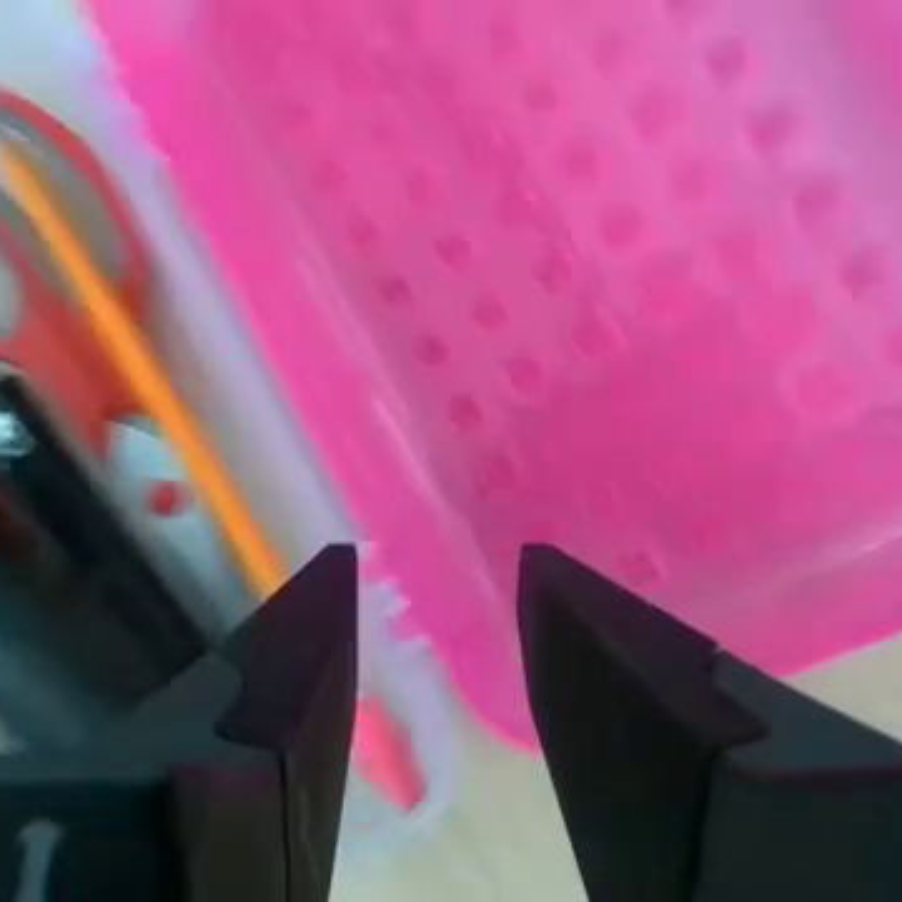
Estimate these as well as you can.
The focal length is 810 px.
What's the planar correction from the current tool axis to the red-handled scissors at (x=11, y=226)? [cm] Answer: left 10.5 centimeters, then up 3.7 centimeters
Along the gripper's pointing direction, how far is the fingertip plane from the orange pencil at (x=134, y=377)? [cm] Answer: 9.5 centimeters
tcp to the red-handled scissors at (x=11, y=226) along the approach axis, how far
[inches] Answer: 4.8 inches
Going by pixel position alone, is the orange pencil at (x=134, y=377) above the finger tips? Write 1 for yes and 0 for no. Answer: 1
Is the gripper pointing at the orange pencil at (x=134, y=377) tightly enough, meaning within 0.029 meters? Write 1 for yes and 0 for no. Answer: 0
